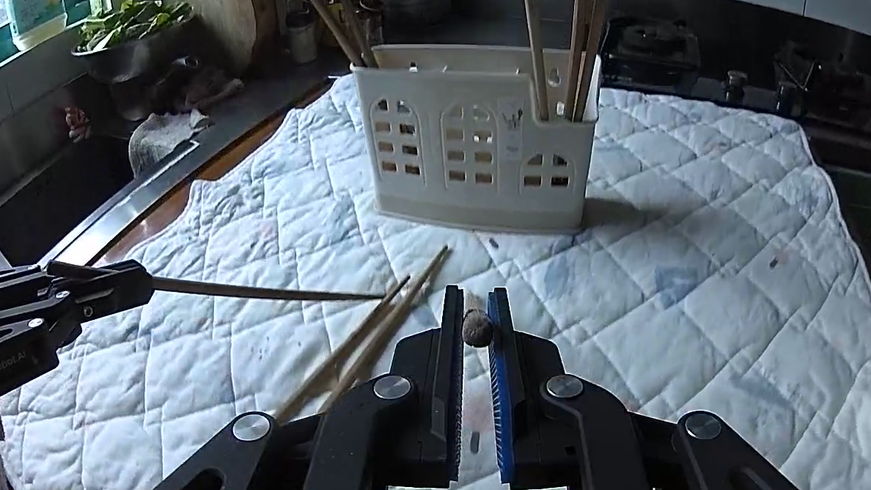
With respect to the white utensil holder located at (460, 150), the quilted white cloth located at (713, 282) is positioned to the right in the frame.
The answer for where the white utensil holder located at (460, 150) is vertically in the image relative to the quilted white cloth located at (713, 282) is up.
